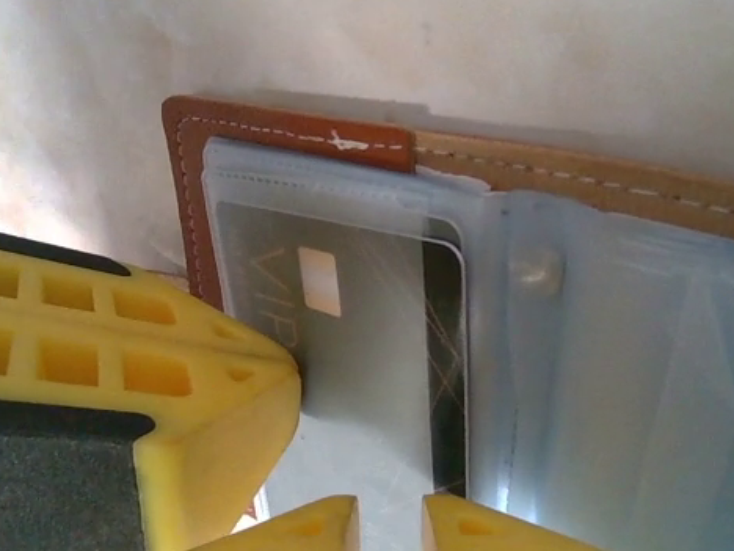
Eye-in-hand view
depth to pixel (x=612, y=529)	0.085 m.
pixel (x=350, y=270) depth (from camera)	0.098 m.
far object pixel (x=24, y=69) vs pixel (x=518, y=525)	Pixel (x=24, y=69).
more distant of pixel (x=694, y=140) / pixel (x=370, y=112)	Pixel (x=370, y=112).
